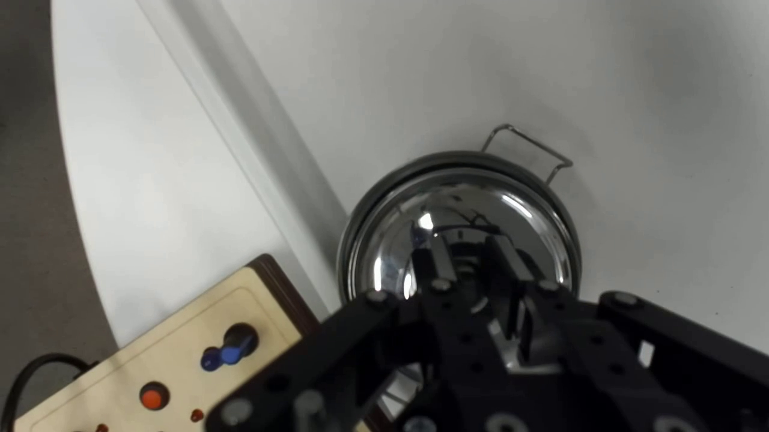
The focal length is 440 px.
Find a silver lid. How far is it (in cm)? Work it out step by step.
Pixel: (460, 195)
Endpoints: (347, 228), (567, 219)
Size in pixels = sqrt((567 - 347)**2 + (228 - 219)**2) = 220 px
Real size ~ 9.1 cm
Distance from the camera = focal length * real size / size in pixels = 440 * 9.1 / 220 = 18.2 cm
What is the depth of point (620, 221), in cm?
21.6
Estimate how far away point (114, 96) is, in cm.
22.3
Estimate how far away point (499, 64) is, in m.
0.206
